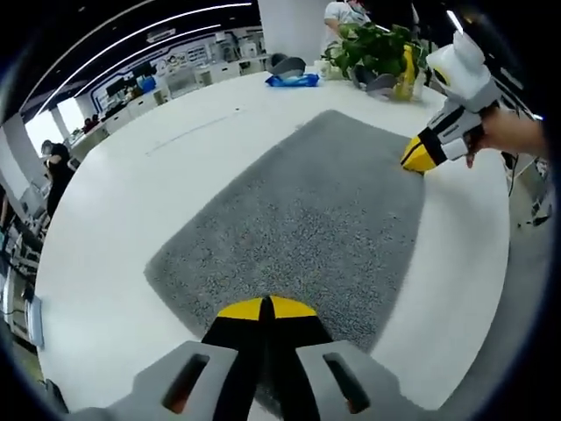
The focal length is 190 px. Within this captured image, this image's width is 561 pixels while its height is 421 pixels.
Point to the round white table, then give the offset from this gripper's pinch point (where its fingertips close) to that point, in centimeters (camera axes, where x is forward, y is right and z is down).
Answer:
(131, 202), offset (9.7, -21.1, -6.8)

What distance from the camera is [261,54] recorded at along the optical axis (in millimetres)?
2422

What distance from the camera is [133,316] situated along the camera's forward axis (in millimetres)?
119

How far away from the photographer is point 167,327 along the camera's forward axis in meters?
0.115

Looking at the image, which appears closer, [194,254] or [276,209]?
[194,254]

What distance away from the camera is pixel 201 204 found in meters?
0.196

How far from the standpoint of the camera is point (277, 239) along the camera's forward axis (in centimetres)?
14.2

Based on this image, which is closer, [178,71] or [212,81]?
[178,71]

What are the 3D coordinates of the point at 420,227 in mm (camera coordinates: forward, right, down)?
(144, 148, 14)

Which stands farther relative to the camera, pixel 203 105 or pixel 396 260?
pixel 203 105

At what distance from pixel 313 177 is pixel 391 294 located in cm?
12.8

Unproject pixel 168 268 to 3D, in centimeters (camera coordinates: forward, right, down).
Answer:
(12.8, -8.5, 4.4)

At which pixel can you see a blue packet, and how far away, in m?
[294,80], 0.481 m

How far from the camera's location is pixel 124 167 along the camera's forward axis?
0.997 feet

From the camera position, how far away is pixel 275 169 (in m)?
0.190

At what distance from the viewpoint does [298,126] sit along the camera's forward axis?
0.951 ft

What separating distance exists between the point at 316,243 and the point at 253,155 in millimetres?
158

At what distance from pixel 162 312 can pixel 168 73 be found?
315.9 centimetres

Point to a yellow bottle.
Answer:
[407,74]

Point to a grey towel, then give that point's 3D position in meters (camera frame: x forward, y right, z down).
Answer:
(307, 219), at (0.151, 0.027, 0.005)

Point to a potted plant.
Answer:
(372, 44)

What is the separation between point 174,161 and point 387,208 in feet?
1.007
